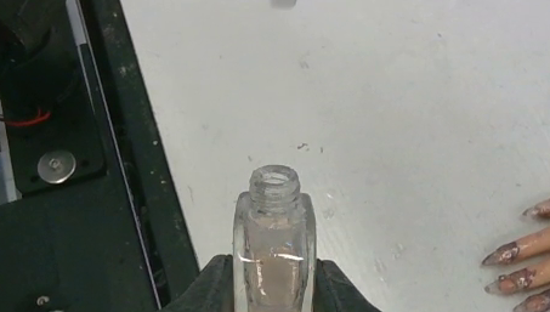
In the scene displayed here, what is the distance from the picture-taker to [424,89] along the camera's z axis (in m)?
0.467

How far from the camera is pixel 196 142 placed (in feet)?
1.445

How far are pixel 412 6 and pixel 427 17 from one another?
0.75 inches

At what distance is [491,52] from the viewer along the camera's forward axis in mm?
486

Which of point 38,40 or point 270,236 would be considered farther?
point 38,40

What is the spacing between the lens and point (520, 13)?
20.08 inches

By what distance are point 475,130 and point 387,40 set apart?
0.381 ft

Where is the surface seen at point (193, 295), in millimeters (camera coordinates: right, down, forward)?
(-17, 30, 110)

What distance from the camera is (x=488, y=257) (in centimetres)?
38.3

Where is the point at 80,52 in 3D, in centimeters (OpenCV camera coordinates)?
(-17.3, -9.1, 48.2)

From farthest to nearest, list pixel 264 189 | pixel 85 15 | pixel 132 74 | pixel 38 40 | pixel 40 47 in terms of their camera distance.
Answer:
1. pixel 85 15
2. pixel 132 74
3. pixel 40 47
4. pixel 38 40
5. pixel 264 189

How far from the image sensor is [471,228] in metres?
0.403

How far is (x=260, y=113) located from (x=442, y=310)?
0.216 m

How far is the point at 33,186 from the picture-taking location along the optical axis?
1.350ft

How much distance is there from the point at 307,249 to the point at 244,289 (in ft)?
0.059

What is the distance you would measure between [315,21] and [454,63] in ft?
0.437

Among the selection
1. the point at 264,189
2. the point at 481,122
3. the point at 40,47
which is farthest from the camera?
the point at 481,122

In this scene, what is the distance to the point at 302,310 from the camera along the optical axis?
0.413ft

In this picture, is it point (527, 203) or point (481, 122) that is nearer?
point (527, 203)

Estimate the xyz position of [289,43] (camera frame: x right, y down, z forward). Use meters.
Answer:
(0.014, -0.101, 0.491)

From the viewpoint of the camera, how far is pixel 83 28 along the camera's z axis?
503 mm

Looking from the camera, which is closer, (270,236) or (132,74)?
(270,236)

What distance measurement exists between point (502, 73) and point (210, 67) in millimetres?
260
